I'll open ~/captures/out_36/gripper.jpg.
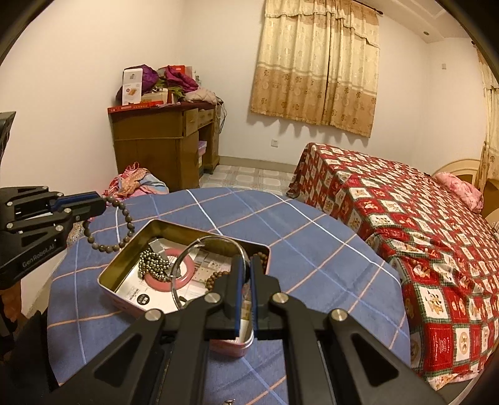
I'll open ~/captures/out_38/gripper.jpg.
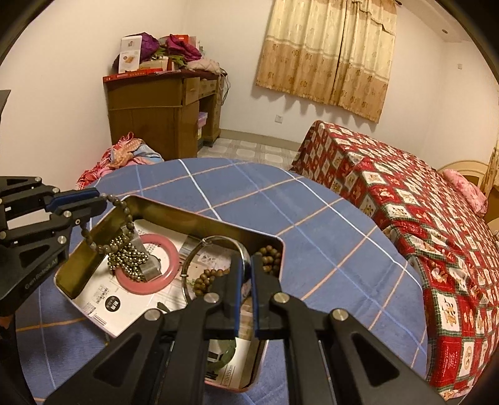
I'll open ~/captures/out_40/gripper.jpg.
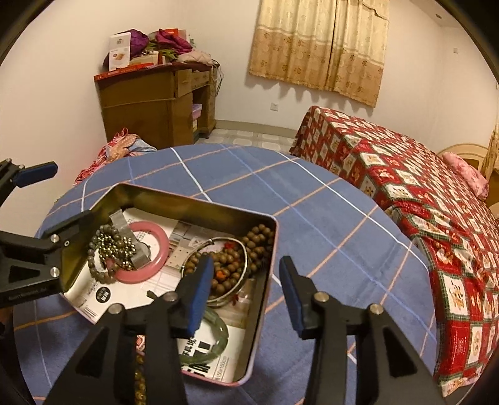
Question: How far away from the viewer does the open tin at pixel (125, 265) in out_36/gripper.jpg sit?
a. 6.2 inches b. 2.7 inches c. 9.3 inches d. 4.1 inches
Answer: c

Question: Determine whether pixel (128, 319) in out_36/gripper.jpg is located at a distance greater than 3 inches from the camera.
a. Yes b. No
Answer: a

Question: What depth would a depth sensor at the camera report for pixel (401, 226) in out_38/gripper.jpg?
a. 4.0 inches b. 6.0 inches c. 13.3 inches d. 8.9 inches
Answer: c

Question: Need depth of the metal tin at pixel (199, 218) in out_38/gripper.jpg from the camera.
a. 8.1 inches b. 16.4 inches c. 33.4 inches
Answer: a

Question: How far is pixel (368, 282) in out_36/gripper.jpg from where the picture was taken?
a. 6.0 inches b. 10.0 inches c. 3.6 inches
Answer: b

